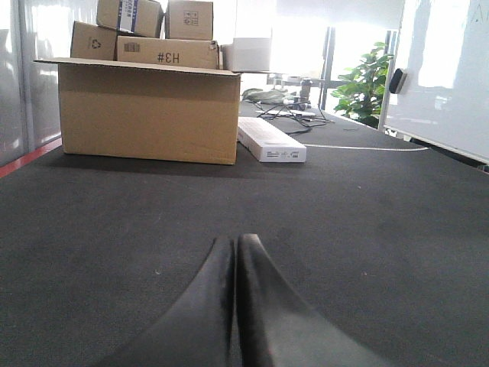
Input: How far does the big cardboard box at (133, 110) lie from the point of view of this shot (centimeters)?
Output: 94.6 centimeters
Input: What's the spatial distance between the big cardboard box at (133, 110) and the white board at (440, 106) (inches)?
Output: 44.6 inches
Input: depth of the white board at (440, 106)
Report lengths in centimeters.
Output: 142.3 centimeters
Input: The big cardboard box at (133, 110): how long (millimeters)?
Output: 439 millimeters
